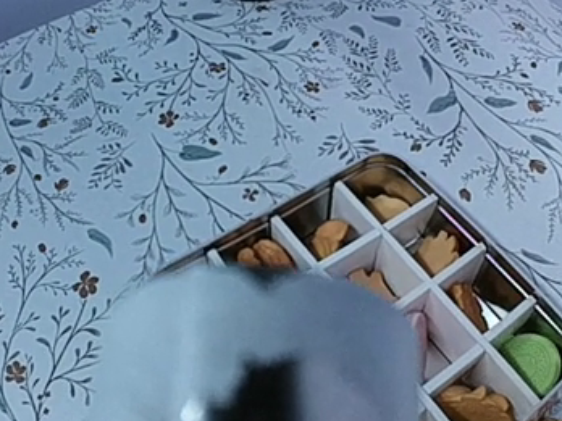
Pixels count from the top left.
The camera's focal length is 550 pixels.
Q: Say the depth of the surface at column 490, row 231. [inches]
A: 14.7
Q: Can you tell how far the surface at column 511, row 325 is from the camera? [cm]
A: 28.1
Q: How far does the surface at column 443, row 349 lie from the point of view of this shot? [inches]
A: 11.7
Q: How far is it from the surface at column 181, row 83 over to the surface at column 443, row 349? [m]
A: 0.320
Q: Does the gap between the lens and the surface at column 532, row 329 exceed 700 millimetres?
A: No
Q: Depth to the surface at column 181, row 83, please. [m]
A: 0.478
